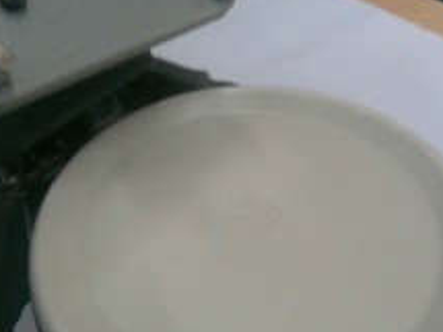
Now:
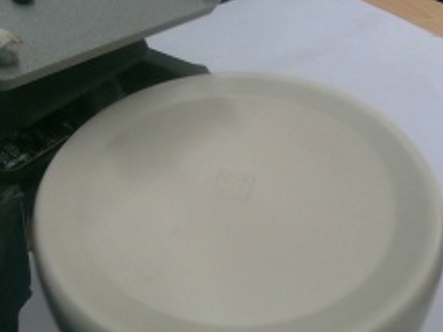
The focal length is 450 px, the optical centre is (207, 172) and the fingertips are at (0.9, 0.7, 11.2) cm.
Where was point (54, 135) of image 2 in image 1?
[47, 154]
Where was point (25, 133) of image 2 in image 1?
[15, 154]
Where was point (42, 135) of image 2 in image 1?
[33, 154]
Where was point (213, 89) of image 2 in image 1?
[225, 104]
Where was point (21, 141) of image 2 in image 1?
[10, 163]
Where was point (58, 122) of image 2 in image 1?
[51, 140]
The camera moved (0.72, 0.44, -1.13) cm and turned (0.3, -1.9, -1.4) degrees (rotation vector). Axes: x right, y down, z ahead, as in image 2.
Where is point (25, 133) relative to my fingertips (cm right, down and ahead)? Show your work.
Match in image 1: (15, 154)
Lens distortion: small, but the parallax is too slight for a reliable depth
Estimated depth ≈ 11.9 cm
Right of the camera = (x − centre x) × depth ÷ focal length = (25 − 207) × 11.9 ÷ 450 = -4.8 cm
Down from the camera = (y − centre y) × depth ÷ focal length = (133 − 172) × 11.9 ÷ 450 = -1.0 cm
From the fingertips = (right, down, depth) − fingertips = (-4.8, -1.0, 11.9) − (0.9, 0.7, 11.2) = (-5.7, -1.7, 0.7) cm
Between the fingers? no
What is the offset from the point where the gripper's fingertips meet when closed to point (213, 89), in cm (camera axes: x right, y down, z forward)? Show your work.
Match in image 1: (225, 104)
Lens distortion: small
Without the rotation = (225, 104) rotated by (-0.3, 1.9, 1.4) degrees = (242, 107)
Parallax in x = 242 − 213 = 29 px
Pixels from centre = 242 − 207 = 35 px
Depth = (focal length × move right − pixels from centre × move ahead) ÷ parallax = (450 × 0.72 − 35 × (-1.13)) ÷ 29 = (324 − (-39.55)) ÷ 29 = 363.55 ÷ 29 = 12.5 cm
Right of the camera = (x − centre x) × depth ÷ focal length = (213 − 207) × 12.5 ÷ 450 = 0.2 cm
Down from the camera = (y − centre y) × depth ÷ focal length = (89 − 172) × 12.5 ÷ 450 = -2.3 cm
From the fingertips = (right, down, depth) − fingertips = (0.2, -2.3, 12.5) − (0.9, 0.7, 11.2) = (-0.7, -3.0, 1.3) cm
Between the fingers? no
